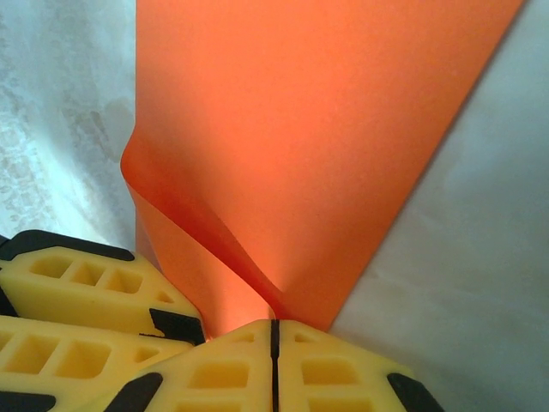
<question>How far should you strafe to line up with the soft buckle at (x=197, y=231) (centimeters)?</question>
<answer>2.7 centimeters left</answer>
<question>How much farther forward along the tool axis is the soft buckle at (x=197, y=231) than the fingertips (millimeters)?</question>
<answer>31 millimeters</answer>
